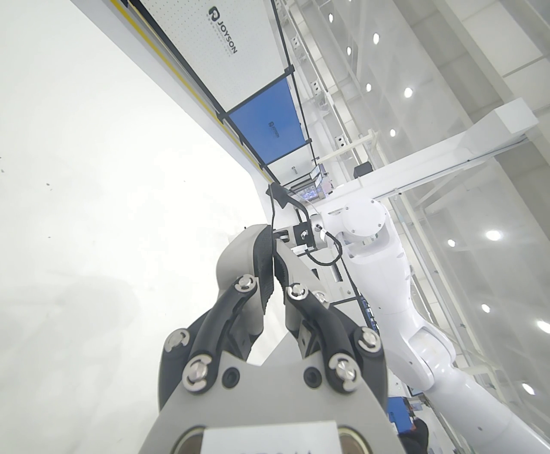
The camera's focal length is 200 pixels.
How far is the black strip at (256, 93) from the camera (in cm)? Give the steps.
Real span ~ 89.0 cm
Endpoints: (227, 116), (293, 67)
Apparent span = sqrt((293 - 227)**2 + (116 - 67)**2) = 82 px
Distance from the camera = focal length * real span / apparent span = 200 * 89.0 / 82 = 217.1 cm
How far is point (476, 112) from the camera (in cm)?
235.1
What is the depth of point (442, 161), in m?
2.695
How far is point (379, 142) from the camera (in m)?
4.376
